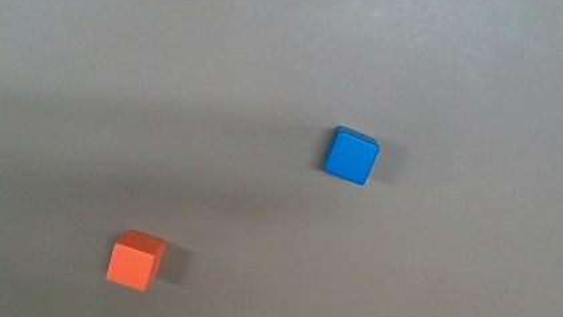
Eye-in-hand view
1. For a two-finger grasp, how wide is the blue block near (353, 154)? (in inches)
2.0 inches
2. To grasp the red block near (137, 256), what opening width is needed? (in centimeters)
5.7 centimeters
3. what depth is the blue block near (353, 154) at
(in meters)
0.585 meters
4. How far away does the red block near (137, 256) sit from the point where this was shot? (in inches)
24.3 inches
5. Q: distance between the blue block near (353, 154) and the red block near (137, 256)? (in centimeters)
28.6 centimeters
